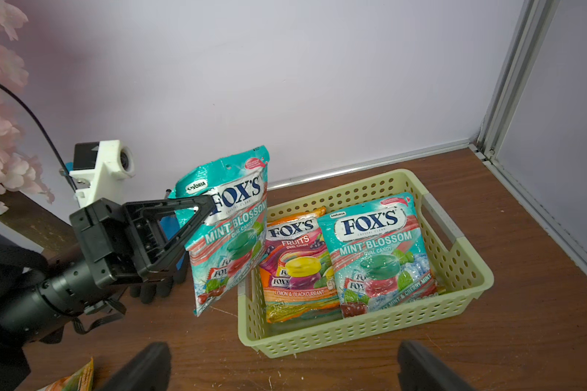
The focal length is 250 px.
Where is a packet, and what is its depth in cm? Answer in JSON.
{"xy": [371, 232], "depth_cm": 35.9}
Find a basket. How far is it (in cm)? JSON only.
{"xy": [462, 272], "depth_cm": 31.5}
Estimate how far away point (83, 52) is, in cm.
42.9
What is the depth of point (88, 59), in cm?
43.5
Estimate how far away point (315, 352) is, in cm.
34.7
